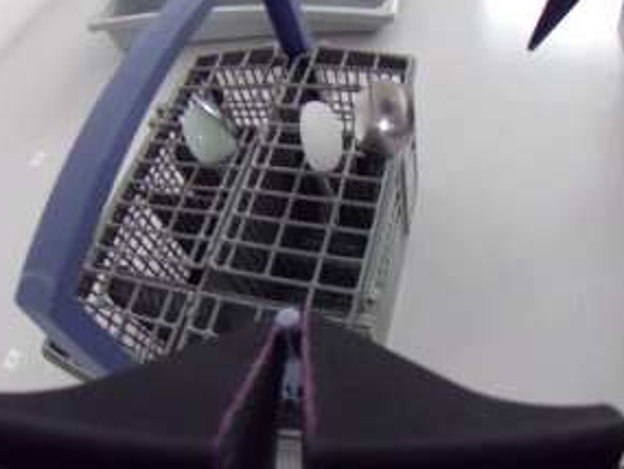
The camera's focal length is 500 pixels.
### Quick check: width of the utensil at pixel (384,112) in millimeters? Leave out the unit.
25

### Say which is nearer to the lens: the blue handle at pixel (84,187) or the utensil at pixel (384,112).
blue handle

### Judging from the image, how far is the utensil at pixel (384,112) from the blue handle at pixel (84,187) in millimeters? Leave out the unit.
130

